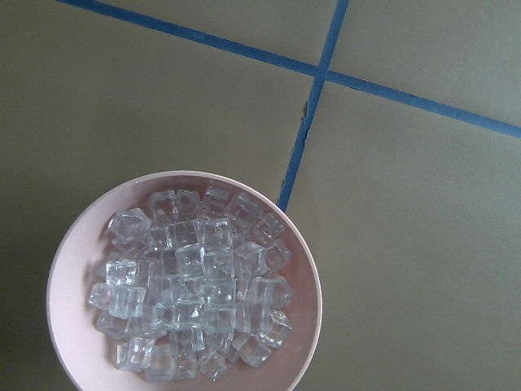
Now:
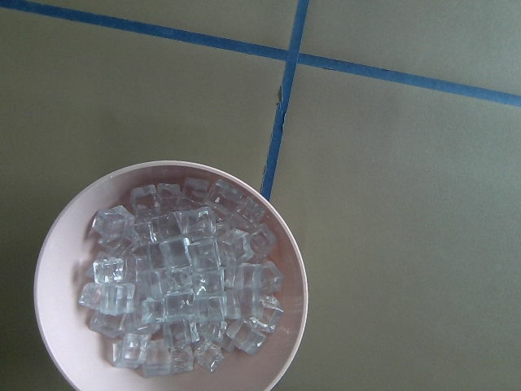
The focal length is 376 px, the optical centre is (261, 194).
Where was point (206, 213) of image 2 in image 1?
[224, 223]
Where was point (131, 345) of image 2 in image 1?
[136, 349]
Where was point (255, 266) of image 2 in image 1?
[268, 282]
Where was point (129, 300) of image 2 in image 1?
[138, 303]
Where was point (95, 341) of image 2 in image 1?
[100, 342]
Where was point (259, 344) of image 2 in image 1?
[264, 358]
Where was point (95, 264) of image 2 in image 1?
[108, 265]
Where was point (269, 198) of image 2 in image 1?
[284, 212]
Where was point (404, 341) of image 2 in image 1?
[403, 365]
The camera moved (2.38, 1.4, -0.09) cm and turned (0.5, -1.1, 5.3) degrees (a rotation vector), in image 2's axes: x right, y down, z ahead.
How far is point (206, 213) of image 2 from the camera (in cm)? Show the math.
Same point in image 1: (224, 223)
Lens distortion: small
With the camera's turn undone = (224, 223) rotated by (-0.5, 1.1, -5.3) degrees = (234, 229)
Parallax in x = 234 - 206 = 28 px
Pixels from centre = 234 - 261 = -27 px
Depth = (focal length × move right - pixels from centre × move ahead) / parallax = (376 × 2.38 - (-27) × (-0.09)) / 28 = (894.88 - 2.43) / 28 = 892.45 / 28 = 31.9 cm
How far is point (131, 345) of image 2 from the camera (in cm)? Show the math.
Same point in image 1: (136, 349)
Lens distortion: small
With the camera's turn undone = (136, 349) rotated by (-0.5, 1.1, -5.3) degrees = (158, 362)
Parallax in x = 158 - 131 = 27 px
Pixels from centre = 158 - 261 = -103 px
Depth = (focal length × move right - pixels from centre × move ahead) / parallax = (376 × 2.38 - (-103) × (-0.09)) / 27 = (894.88 - 9.27) / 27 = 885.61 / 27 = 32.8 cm
